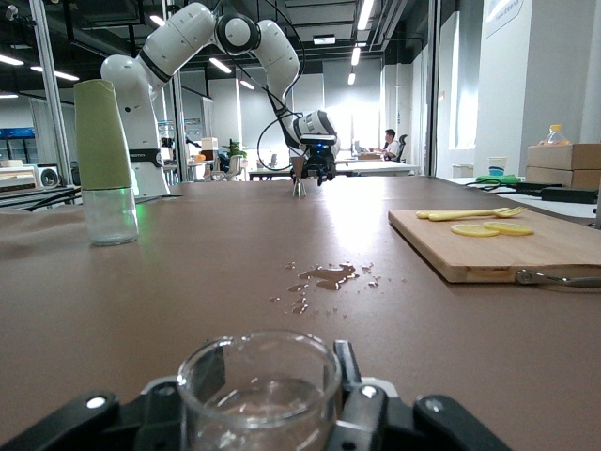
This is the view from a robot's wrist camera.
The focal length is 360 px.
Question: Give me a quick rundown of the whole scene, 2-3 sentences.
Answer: A brown tabletop has a small puddle of liquid in the middle, a wooden board with lemon slices and yellow utensils on the right, and a bottle with a green upper part on the left. A clear glass sits at the black gripper in the foreground, and a white robot arm stands across the table. Behind it is an open office or lab with desks, ceiling lights and a seated person.

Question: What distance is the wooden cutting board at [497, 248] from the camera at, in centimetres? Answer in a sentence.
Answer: The distance between the lens and the wooden cutting board at [497, 248] is 39.1 cm.

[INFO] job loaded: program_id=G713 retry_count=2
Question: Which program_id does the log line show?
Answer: The program_id is G713.

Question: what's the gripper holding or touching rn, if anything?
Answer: A clear glass

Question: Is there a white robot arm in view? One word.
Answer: Yes

